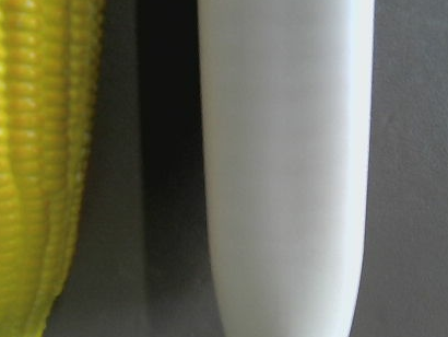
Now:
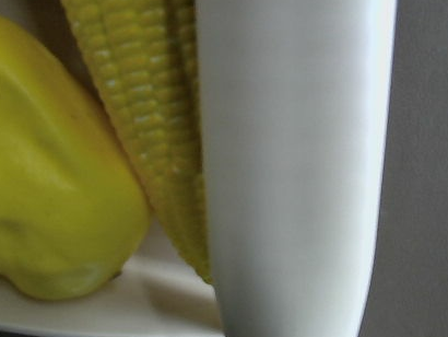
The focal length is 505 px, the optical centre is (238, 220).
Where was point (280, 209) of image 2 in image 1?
moved
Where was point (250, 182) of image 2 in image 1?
moved
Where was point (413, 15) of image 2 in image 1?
out of view
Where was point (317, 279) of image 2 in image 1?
moved
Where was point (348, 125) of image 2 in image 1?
moved
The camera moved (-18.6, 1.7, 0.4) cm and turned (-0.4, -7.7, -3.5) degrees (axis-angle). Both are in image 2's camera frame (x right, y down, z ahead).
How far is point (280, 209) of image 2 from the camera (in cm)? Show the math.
In image 1: it moved, so can't triangulate
Depth: about 10.0 cm
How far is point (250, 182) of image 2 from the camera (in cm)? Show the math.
In image 1: it moved, so can't triangulate
Depth: about 10.1 cm
